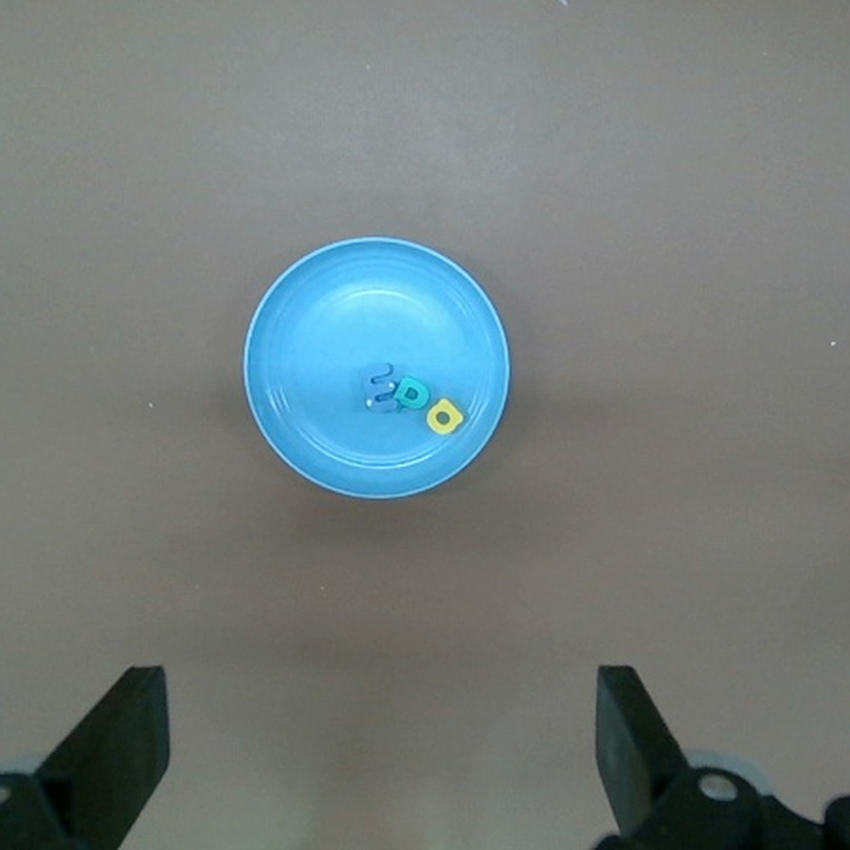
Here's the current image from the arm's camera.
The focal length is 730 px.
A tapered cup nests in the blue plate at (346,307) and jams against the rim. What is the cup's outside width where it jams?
about 185 millimetres
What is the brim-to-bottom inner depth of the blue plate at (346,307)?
about 17 millimetres
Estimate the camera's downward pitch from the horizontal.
about 77 degrees
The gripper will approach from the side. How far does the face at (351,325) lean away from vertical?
about 89 degrees
